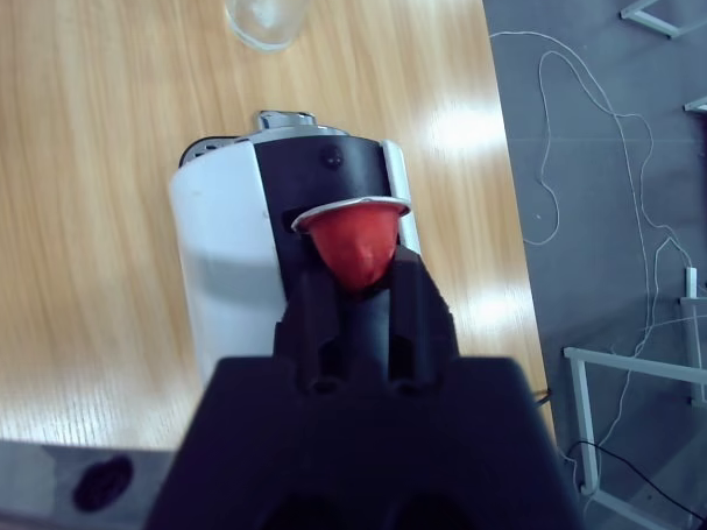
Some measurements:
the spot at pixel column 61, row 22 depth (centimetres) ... 26.9
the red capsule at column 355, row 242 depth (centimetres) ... 11.0
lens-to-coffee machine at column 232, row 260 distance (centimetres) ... 11.5
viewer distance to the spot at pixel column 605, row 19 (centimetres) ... 193.5
